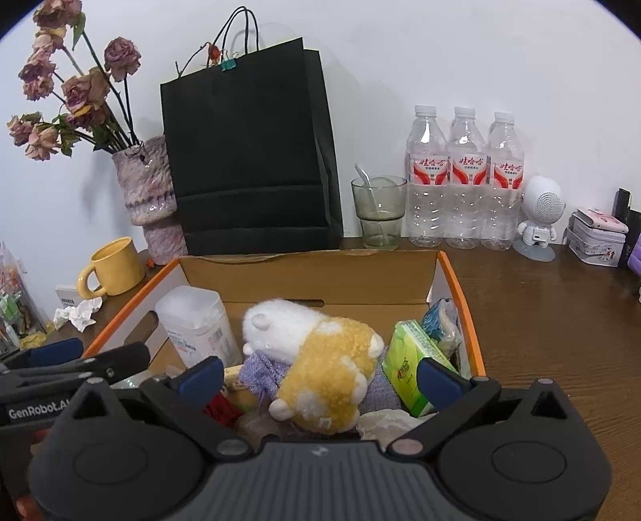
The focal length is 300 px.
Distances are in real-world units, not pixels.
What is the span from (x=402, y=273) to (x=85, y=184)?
2.742 ft

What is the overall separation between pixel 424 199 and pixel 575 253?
12.63 inches

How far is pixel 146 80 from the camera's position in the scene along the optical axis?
1.371 feet

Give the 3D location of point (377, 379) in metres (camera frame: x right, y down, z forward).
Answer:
(0.048, 0.079, 0.248)

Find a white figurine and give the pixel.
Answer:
(539, 217)

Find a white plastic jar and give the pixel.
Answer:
(196, 325)

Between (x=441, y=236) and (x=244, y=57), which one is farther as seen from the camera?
(x=441, y=236)

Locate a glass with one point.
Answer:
(379, 213)

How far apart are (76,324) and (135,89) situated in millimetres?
485

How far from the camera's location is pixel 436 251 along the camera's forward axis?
11.83 inches

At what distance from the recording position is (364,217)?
1.462 feet

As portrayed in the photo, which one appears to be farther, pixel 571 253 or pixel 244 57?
pixel 571 253

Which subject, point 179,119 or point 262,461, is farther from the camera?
point 179,119

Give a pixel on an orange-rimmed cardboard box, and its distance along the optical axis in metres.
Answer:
(469, 326), 0.198 metres

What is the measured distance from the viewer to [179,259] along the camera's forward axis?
0.363 m

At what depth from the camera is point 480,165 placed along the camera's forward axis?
36.8 cm

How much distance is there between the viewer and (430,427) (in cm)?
6.3

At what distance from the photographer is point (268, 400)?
0.709 feet

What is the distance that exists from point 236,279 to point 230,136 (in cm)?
20.5

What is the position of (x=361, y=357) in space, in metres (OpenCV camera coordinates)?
(0.028, 0.049, 0.211)

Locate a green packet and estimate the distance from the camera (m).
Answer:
[409,369], 0.218 m

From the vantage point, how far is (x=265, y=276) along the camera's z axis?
0.353m
